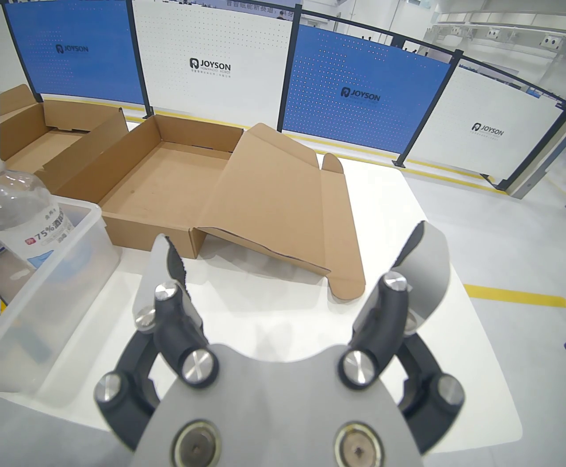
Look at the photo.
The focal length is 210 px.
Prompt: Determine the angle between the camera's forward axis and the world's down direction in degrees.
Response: 42°.

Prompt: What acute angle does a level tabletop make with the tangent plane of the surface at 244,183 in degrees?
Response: 11°.

